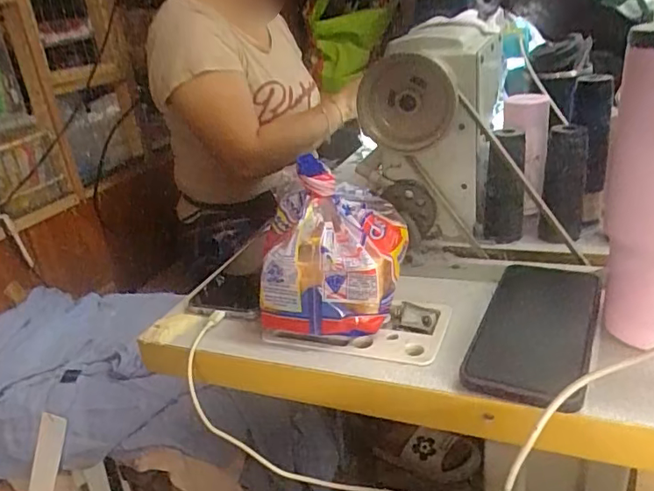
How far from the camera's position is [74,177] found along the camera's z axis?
3.324ft

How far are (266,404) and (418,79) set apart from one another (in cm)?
68.5

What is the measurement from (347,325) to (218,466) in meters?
0.530

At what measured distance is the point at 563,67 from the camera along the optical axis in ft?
2.202

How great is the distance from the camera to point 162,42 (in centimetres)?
88.9

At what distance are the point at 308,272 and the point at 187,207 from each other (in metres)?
0.669

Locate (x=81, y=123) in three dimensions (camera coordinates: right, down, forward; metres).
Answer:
(-0.534, -0.265, 1.134)

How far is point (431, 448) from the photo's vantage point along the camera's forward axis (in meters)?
1.052

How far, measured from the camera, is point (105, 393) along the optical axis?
2.516ft

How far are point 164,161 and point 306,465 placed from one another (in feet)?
2.258

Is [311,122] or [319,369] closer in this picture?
[319,369]

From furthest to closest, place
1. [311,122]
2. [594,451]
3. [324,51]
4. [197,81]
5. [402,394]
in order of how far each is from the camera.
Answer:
[324,51] → [311,122] → [197,81] → [402,394] → [594,451]

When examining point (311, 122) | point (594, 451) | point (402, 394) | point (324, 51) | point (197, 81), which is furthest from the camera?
point (324, 51)

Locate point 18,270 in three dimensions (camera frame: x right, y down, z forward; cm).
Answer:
(-55.3, 4.5, 93.7)

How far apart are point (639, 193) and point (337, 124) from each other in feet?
2.147

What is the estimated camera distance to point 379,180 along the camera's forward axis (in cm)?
57.5

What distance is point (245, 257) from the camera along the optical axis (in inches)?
38.54

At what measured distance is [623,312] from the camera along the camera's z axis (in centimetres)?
37.2

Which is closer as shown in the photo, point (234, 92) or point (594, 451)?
point (594, 451)

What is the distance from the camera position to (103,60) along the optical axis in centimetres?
105.8

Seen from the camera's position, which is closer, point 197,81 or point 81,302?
point 197,81

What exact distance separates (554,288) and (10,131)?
0.890 m

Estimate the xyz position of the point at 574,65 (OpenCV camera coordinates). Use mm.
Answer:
(320, -233, 676)
